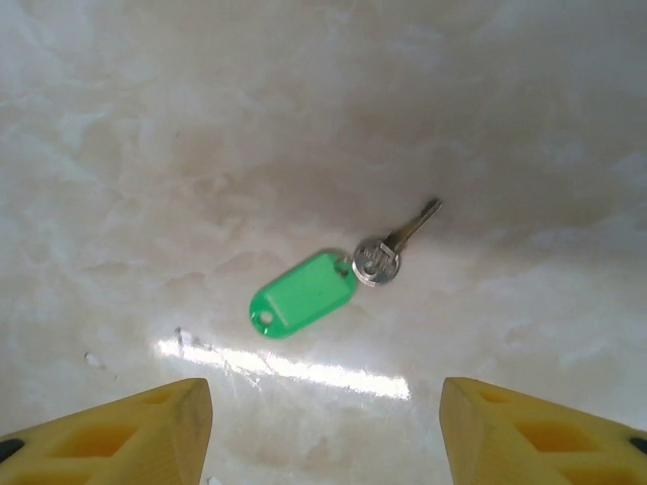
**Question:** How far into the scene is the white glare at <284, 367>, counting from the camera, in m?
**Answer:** Looks like 0.169 metres.

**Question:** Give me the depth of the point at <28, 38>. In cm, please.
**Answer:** It's 16.7 centimetres away.

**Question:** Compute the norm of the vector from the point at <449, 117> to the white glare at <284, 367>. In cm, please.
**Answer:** That's roughly 11.9 centimetres.

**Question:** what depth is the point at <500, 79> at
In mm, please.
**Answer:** Depth: 137 millimetres.

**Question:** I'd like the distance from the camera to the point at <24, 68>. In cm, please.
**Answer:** Its depth is about 16.9 centimetres.

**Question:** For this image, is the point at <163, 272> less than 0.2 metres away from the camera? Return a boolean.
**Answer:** true

